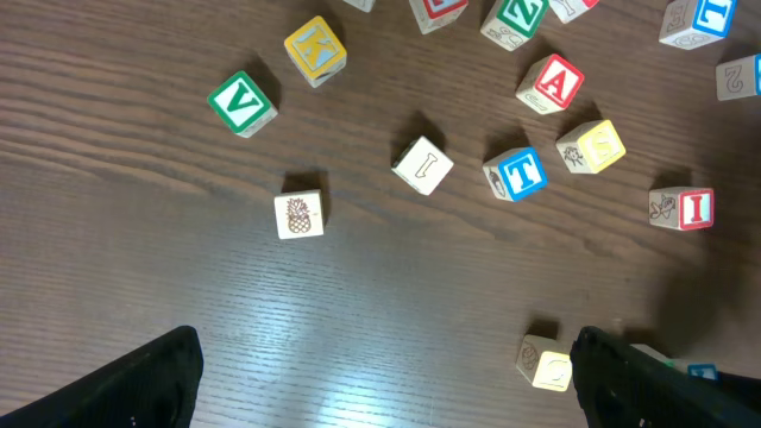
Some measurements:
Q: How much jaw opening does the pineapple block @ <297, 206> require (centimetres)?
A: 3
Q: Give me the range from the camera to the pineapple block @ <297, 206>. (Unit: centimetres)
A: 26
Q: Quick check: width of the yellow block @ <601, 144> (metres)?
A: 0.03
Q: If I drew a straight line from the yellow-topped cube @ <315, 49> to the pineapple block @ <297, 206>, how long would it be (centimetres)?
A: 10
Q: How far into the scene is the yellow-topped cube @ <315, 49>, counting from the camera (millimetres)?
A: 250
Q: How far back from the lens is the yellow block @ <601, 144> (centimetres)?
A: 28
